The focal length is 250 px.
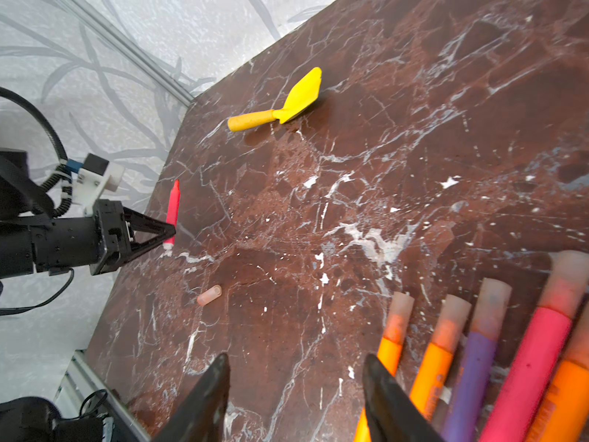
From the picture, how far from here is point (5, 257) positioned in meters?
0.245

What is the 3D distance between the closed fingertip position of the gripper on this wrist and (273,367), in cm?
18.8

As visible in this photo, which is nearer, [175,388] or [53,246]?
[53,246]

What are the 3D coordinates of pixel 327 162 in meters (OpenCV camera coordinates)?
(0.042, -0.071, 0.322)

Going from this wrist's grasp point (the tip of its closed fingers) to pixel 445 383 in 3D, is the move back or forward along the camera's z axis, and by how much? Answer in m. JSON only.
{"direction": "forward", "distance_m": 0.078}

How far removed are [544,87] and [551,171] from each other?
7.4 cm

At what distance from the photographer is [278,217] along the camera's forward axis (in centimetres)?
33.8

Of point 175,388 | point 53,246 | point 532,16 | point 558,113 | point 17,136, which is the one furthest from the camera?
point 17,136

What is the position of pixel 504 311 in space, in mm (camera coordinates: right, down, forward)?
(137, 55, 162)

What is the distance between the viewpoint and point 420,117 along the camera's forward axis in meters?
0.264

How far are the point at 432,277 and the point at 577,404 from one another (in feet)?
0.304

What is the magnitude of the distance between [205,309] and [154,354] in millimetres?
128

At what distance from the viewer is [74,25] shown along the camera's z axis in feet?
2.039

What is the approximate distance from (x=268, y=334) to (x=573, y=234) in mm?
262

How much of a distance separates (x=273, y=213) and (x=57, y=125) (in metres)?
0.620

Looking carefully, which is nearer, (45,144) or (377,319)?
(377,319)

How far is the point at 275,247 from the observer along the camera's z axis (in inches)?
12.58

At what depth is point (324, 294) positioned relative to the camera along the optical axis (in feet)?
0.829

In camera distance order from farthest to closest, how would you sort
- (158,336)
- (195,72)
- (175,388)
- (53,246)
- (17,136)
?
(195,72)
(17,136)
(158,336)
(175,388)
(53,246)

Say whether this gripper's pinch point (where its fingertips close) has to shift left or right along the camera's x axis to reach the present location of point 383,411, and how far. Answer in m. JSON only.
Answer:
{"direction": "right", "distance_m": 0.028}

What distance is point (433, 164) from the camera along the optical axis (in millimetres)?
236

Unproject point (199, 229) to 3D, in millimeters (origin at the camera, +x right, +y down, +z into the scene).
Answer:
(-173, 15, 453)

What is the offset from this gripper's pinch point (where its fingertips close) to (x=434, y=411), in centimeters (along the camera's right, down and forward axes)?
(9.8, 7.1, 7.6)

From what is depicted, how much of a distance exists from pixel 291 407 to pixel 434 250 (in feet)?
0.606

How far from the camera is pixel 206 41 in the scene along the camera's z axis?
643mm

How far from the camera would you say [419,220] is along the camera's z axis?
0.737 ft

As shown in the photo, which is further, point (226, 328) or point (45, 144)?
point (45, 144)
